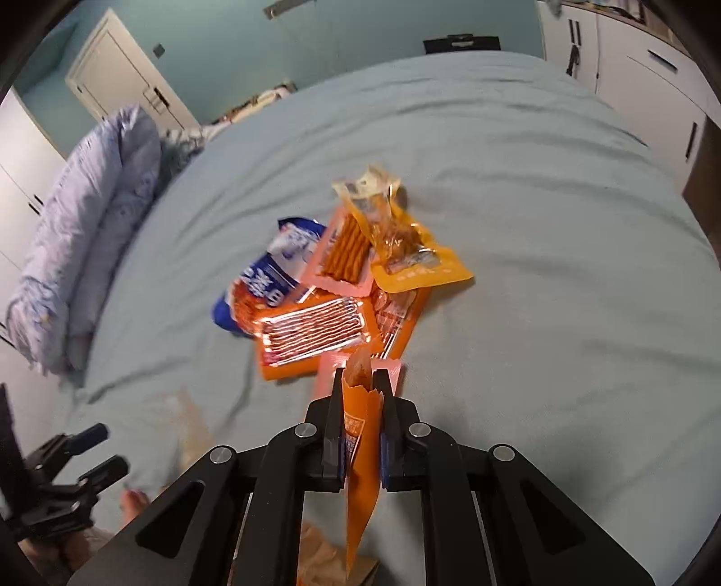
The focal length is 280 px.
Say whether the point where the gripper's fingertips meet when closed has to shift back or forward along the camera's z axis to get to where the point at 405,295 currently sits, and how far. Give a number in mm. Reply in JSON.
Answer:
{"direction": "forward", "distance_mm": 101}

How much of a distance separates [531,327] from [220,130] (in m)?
1.17

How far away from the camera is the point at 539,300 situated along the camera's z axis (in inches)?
7.82

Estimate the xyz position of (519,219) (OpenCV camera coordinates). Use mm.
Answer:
(163, -84, 239)

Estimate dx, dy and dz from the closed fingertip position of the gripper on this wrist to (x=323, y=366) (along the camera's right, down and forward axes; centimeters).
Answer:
(-2.9, 1.4, 8.7)

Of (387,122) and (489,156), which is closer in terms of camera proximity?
(489,156)

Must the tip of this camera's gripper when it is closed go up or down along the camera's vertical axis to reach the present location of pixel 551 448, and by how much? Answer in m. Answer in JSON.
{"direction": "down", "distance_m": 0.069}

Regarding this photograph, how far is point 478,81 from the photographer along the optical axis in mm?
410

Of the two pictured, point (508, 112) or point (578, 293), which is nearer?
point (578, 293)

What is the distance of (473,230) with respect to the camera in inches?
9.98

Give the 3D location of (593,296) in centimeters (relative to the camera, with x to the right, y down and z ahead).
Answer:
(20.4, -0.5, 17.8)

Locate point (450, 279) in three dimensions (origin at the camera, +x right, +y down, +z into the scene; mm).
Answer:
(74, -19, 217)

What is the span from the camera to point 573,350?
0.17 metres

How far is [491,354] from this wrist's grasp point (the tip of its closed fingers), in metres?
0.12

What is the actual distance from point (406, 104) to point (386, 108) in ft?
0.13

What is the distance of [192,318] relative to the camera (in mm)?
353

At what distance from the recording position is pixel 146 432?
0.29 m

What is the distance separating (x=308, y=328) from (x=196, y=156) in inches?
37.37

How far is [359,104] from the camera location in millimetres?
494

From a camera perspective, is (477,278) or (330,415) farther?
(477,278)

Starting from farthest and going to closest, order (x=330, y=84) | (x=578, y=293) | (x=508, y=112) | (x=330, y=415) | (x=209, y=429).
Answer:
(x=330, y=84), (x=508, y=112), (x=209, y=429), (x=578, y=293), (x=330, y=415)

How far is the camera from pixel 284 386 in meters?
0.25

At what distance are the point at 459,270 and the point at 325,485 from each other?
197mm

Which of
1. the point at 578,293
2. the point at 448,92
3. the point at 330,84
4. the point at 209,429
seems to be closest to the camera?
the point at 578,293

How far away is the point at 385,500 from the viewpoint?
0.17 m

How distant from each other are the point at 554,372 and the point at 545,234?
0.13 metres

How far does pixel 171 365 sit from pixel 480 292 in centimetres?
40.1
